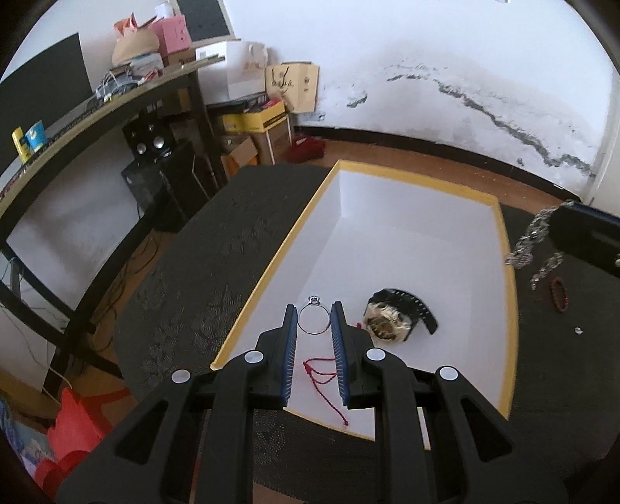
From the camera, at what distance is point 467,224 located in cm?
29.9

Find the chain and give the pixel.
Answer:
(531, 240)

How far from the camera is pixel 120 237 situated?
0.944m

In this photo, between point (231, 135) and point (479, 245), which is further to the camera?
point (231, 135)

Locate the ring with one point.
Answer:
[314, 318]

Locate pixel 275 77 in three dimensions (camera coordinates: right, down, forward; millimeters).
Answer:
(-215, -1085, 1187)

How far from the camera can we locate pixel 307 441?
193 mm

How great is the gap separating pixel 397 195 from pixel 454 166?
1.336 metres

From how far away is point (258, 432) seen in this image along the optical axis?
0.201m

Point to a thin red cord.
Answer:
(325, 381)

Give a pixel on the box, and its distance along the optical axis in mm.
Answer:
(508,271), 187 mm

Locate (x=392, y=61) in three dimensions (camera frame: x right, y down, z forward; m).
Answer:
(0.481, -1.108, 1.003)

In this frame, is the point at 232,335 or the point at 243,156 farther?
the point at 243,156

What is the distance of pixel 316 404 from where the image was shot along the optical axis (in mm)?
218

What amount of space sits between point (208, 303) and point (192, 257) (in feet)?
0.347

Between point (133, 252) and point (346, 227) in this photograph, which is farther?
point (133, 252)

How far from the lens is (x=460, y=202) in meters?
0.280

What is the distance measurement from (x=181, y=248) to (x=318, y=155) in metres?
1.200

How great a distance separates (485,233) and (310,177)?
359 mm

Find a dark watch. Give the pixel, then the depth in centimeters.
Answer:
[399, 317], 23.1 centimeters

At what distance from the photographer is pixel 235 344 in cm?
18.1

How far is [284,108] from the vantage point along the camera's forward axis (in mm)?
1162
